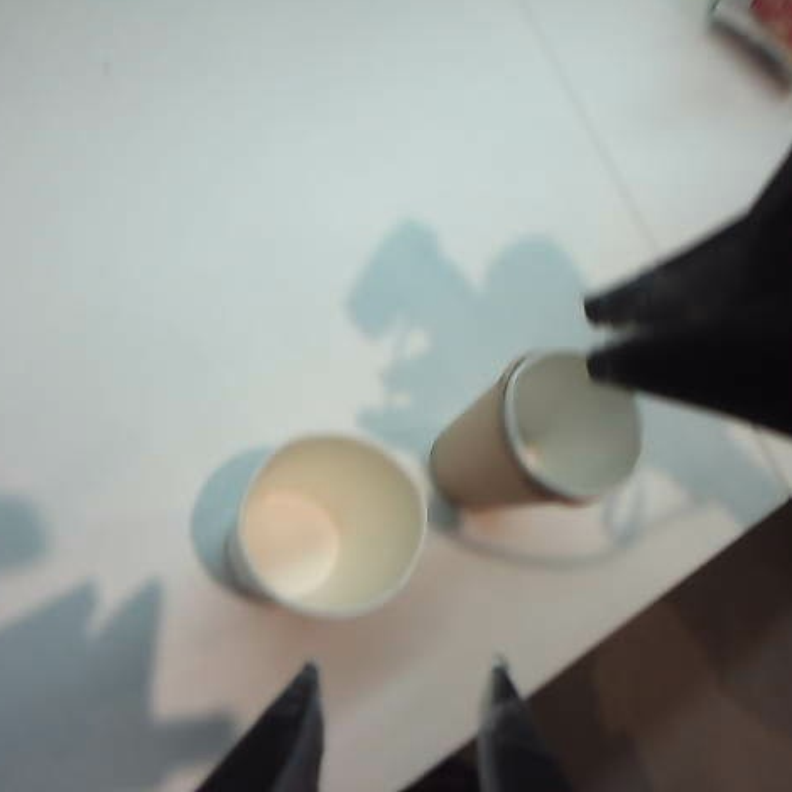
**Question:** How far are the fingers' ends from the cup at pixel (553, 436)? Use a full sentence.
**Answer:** The straight-line distance between the gripper tips and the cup at pixel (553, 436) is 30.3 cm.

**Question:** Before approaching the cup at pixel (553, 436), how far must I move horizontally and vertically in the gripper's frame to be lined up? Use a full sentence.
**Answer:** The gripper should go 4.5 cm to the right and 13.3 cm down.

